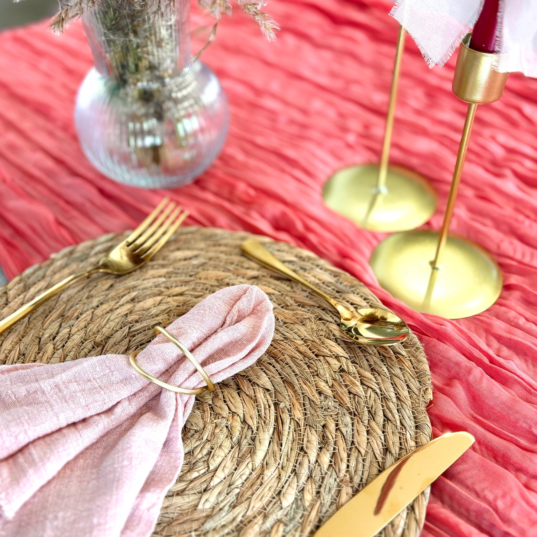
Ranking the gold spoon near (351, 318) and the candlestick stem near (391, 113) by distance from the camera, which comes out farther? The candlestick stem.
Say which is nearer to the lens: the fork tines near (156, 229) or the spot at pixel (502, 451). The spot at pixel (502, 451).
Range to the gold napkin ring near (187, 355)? 539 mm.
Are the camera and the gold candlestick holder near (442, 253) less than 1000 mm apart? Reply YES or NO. YES.
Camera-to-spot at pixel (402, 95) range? 831 mm.
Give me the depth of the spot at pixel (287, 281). 647 mm.
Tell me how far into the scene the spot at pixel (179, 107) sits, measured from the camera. 712 mm.
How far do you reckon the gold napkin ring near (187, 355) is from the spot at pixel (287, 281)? 131 mm.
